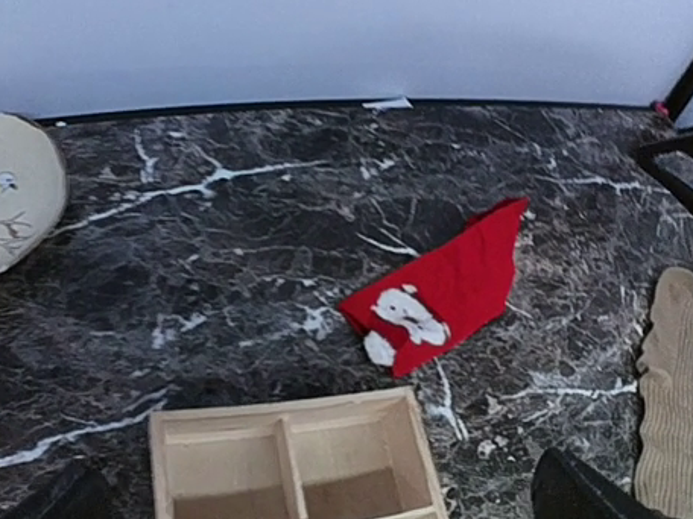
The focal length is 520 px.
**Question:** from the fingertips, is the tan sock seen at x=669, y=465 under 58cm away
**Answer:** yes

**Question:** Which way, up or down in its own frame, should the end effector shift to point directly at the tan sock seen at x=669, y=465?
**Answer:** down

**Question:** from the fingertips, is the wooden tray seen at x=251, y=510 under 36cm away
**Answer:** yes

